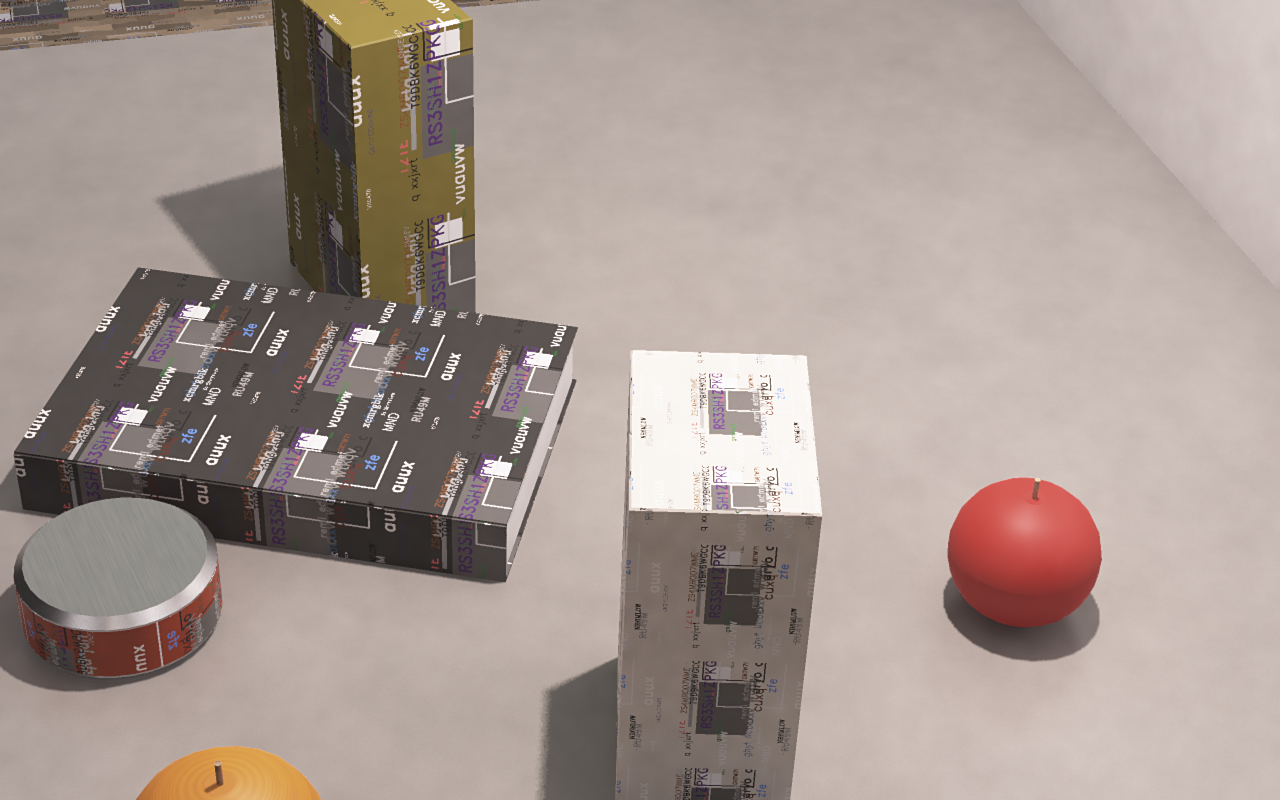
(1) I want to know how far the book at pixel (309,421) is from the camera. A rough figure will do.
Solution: Its depth is about 101 cm.
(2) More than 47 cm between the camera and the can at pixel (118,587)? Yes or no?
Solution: Yes.
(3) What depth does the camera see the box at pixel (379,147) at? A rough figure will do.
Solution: The depth is 105 cm.
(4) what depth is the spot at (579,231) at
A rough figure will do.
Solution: It's about 121 cm away.
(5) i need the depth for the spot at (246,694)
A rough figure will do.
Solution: About 92 cm from the camera.
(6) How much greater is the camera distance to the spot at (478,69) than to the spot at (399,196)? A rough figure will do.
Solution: The spot at (478,69) is 28 cm farther back.
